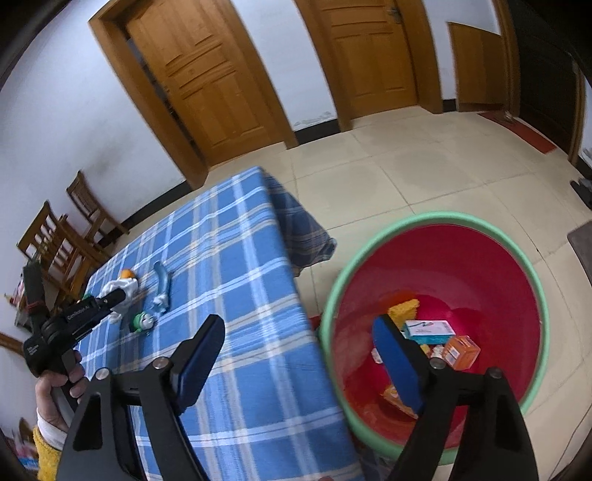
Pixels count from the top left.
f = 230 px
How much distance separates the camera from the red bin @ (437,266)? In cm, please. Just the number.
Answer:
26.8
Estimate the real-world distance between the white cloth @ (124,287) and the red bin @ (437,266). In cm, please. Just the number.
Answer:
43.2
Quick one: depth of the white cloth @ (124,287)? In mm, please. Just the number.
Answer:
248
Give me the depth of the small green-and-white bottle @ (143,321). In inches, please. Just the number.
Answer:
9.1
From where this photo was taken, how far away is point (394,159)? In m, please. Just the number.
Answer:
1.168
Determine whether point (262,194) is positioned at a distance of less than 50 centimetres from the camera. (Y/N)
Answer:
Y.
